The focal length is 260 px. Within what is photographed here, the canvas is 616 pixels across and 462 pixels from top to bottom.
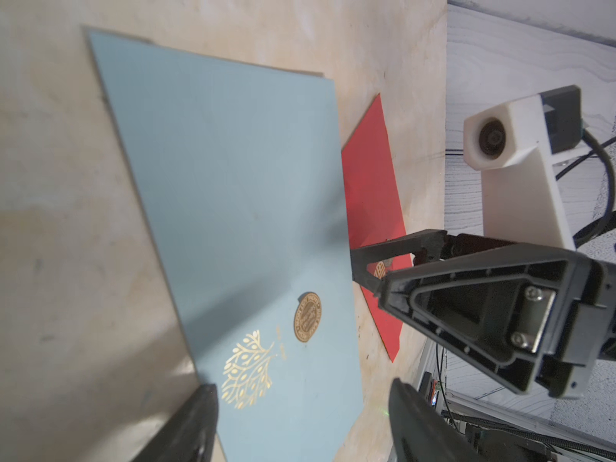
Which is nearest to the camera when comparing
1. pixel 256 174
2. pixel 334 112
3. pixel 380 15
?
pixel 256 174

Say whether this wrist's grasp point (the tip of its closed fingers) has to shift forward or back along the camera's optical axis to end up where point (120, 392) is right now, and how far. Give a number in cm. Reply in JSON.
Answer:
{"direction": "back", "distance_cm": 2.8}

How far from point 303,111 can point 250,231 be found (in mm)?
61

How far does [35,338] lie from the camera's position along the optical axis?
0.052 metres

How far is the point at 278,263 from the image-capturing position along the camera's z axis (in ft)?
0.373

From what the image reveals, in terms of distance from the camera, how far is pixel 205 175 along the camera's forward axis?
83 millimetres

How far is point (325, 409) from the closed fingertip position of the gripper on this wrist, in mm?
84

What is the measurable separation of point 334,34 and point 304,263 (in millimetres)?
115

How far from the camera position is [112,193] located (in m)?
0.063

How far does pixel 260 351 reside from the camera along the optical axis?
0.352 feet

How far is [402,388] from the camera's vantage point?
0.086 metres

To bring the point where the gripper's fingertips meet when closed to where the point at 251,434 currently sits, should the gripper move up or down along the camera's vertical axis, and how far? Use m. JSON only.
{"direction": "down", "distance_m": 0.026}

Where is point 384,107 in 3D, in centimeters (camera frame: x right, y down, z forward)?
(6.0, -9.0, 21.2)

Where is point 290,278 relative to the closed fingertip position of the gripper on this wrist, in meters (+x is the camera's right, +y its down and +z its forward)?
(-0.004, -0.034, 0.030)

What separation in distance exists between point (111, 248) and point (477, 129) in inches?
6.88

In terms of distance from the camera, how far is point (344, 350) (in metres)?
0.174

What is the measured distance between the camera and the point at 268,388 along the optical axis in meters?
0.113

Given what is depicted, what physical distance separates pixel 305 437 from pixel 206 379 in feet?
0.290

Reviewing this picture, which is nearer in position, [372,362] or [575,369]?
[575,369]

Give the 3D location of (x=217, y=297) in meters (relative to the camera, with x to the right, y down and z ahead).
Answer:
(-0.032, 0.022, 0.089)

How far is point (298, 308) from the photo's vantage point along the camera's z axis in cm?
12.8

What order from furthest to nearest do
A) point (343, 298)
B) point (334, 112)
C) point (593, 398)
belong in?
point (593, 398) > point (343, 298) > point (334, 112)

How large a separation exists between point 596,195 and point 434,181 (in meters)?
0.284

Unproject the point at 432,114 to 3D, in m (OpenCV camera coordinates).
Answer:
(0.173, -0.150, 0.376)

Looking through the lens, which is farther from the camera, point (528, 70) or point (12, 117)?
point (528, 70)

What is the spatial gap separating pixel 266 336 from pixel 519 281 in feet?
0.356

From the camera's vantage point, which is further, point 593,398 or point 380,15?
point 593,398
